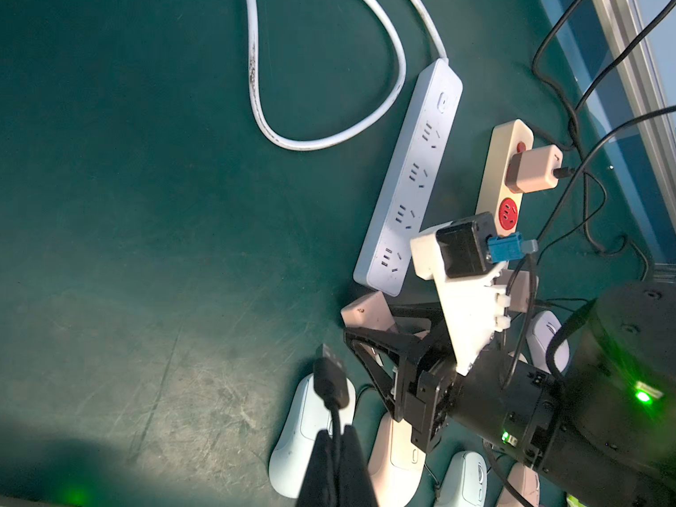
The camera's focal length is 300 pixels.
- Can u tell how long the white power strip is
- Around 218 millimeters.
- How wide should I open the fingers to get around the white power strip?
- Around 48 millimeters.
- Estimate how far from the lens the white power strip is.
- Around 285 millimeters.
